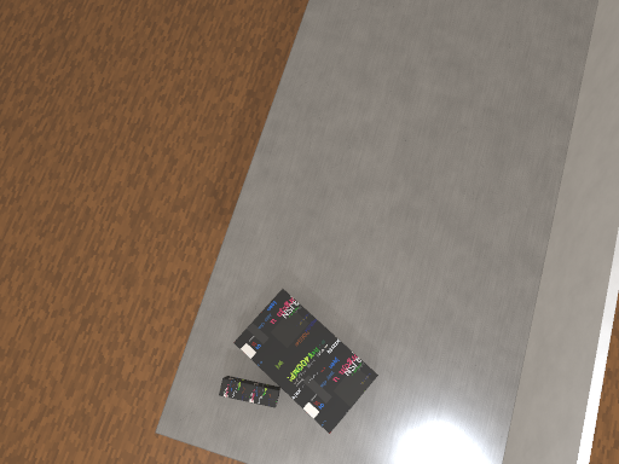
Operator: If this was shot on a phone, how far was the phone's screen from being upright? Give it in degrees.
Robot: 78
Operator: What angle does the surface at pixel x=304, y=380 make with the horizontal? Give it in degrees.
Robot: 0
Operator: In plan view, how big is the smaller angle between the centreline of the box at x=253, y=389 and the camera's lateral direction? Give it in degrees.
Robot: 12
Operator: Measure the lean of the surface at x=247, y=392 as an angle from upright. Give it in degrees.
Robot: 90
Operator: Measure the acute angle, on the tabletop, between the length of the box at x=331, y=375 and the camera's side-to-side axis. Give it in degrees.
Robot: 42
